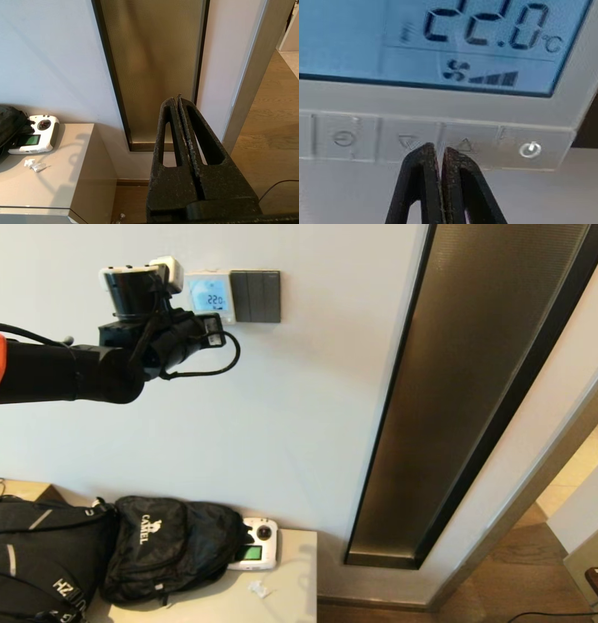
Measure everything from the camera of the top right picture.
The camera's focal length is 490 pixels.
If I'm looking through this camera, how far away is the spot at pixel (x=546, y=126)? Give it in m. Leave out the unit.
0.130
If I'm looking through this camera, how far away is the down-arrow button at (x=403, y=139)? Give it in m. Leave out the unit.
0.125
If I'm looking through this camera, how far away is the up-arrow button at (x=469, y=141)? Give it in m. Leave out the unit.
0.127
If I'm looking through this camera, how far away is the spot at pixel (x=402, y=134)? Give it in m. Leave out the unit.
0.124
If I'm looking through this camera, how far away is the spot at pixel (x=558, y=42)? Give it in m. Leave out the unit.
0.117
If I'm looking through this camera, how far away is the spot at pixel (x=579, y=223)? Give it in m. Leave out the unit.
0.186
